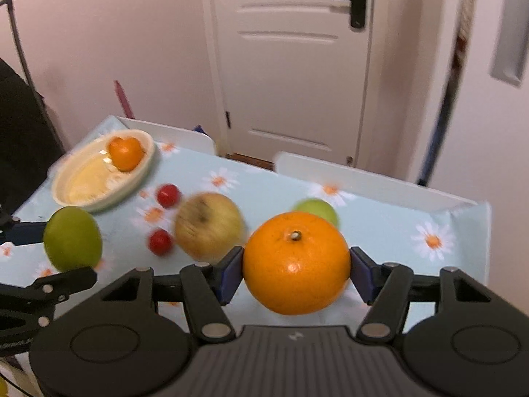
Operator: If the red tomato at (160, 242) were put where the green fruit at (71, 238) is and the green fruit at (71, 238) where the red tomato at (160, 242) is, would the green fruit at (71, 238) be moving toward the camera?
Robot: No.
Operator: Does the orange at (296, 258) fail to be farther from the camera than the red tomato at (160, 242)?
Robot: Yes.
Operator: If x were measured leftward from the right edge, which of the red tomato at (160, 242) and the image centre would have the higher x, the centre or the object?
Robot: The object.
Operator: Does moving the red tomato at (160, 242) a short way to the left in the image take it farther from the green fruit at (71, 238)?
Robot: No.
